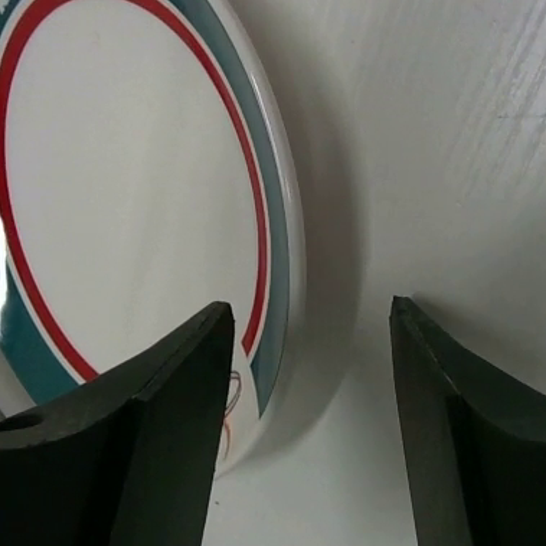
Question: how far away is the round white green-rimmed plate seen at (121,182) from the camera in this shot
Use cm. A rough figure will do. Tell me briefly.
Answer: 21 cm.

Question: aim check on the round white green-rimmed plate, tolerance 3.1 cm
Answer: No

